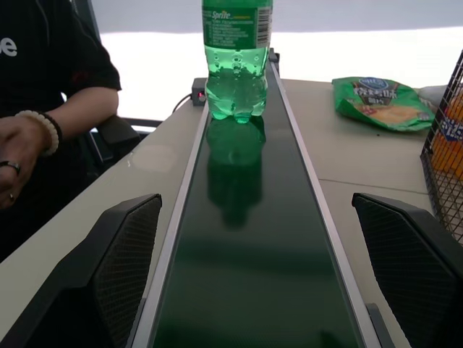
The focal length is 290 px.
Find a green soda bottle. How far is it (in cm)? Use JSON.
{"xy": [236, 25], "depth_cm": 24.9}
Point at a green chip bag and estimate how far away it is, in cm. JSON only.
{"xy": [388, 104], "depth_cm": 45.3}
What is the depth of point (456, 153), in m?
0.30
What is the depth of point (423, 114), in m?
0.41
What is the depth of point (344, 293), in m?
0.13
